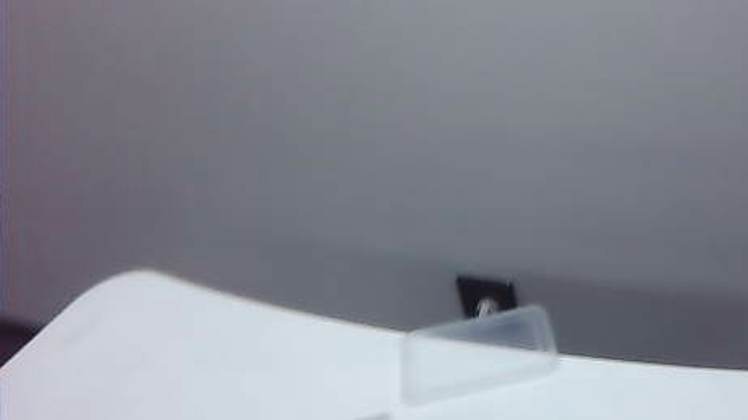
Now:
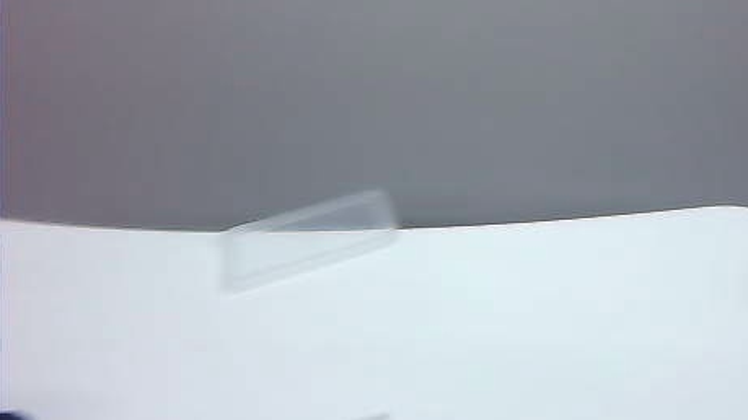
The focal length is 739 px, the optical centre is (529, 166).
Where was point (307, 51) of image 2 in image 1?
[473, 135]
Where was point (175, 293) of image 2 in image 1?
[362, 400]
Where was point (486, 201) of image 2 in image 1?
[628, 280]
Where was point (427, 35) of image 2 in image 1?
[587, 131]
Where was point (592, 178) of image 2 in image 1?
[737, 272]
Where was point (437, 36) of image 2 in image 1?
[597, 133]
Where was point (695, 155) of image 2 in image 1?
out of view
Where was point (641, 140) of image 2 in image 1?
out of view
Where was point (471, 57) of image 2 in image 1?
[628, 154]
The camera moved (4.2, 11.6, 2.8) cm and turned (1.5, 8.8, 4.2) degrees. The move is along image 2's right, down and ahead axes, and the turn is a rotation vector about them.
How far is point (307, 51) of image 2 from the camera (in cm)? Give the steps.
Same point in image 1: (473, 135)
Lens distortion: small
Without the rotation = (473, 135) rotated by (-1.5, -8.8, -4.2) degrees = (355, 162)
Parallax in y = 162 - 51 = 111 px
Pixels from centre = 162 - 166 = -4 px
Depth = (focal length · move down - pixels from centre · move ahead) / parallax = (739 · 11.6 - (-4) · 2.8) / 111 = (8572.4 - (-11.2)) / 111 = 8583.6 / 111 = 77.3 cm
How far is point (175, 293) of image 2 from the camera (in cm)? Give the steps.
Same point in image 1: (362, 400)
Lens distortion: small
Without the rotation = (362, 400) rotated by (-1.5, -8.8, -4.2) degrees = (255, 450)
Parallax in y = 450 - 293 = 157 px
Pixels from centre = 450 - 166 = 284 px
Depth = (focal length · move down - pixels from centre · move ahead) / parallax = (739 · 11.6 - 284 · 2.8) / 157 = (8572.4 - 795.2) / 157 = 7777.2 / 157 = 49.5 cm
